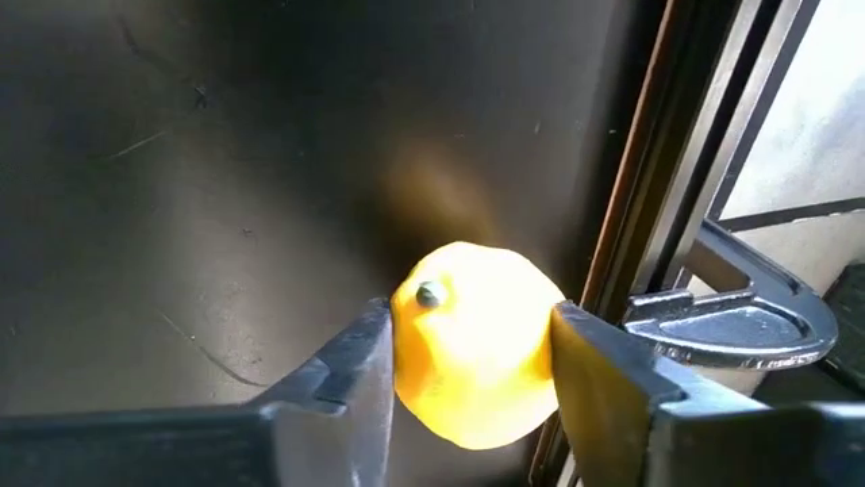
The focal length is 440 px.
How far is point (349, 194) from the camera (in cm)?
11.4
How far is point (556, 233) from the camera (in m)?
0.148
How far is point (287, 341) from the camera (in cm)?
13.1
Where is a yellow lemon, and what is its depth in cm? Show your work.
Pixel: (476, 298)
Opposite edges: (467, 448), (480, 247)
Size in the image = sqrt((480 - 467)**2 + (448 - 247)**2) = 201 px
Real size ~ 4.8 cm
Depth = focal length * real size / size in the image = 440 * 4.8 / 201 = 10.5 cm
